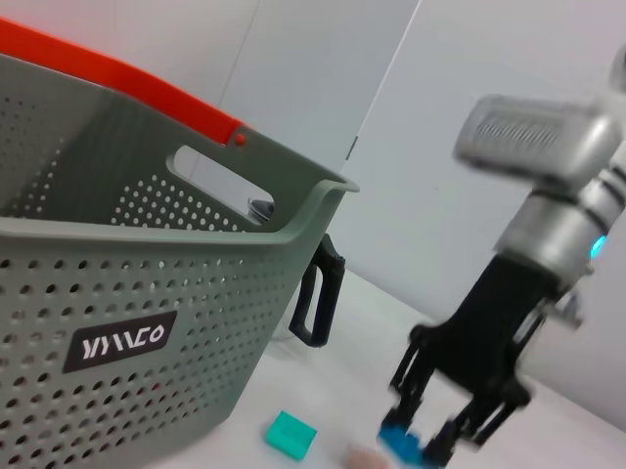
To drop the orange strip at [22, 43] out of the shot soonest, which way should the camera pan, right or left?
Right
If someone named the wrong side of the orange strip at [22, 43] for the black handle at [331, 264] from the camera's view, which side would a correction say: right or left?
Right
